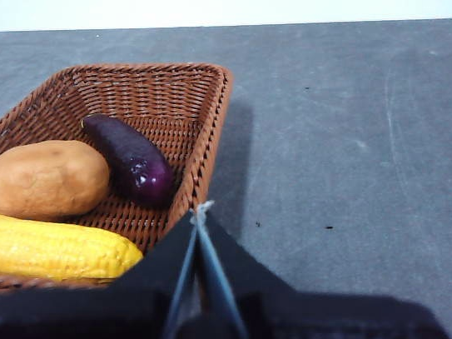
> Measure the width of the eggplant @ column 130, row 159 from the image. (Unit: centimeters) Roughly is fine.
4 cm
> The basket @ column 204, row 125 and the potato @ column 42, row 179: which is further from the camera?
the basket
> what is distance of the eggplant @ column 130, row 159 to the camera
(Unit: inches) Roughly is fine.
11 in
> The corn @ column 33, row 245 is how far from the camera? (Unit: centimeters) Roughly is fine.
22 cm
